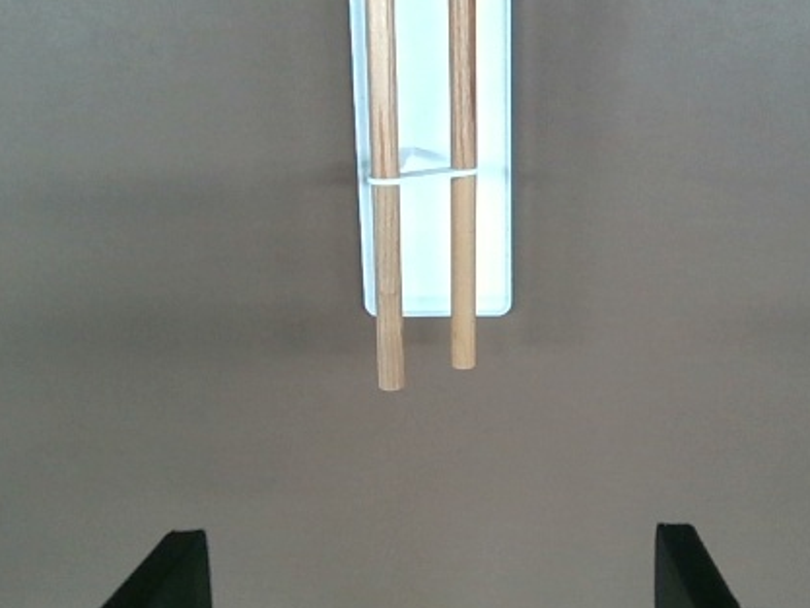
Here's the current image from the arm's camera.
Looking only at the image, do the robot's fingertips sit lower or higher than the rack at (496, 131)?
In the image, the robot's fingertips appear lower than the rack at (496, 131).
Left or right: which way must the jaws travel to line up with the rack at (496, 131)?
I'm going with right.
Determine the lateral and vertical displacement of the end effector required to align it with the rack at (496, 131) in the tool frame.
Shift 1.8 cm right and 11.5 cm up.
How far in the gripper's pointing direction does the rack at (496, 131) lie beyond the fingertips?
35.6 cm or so.
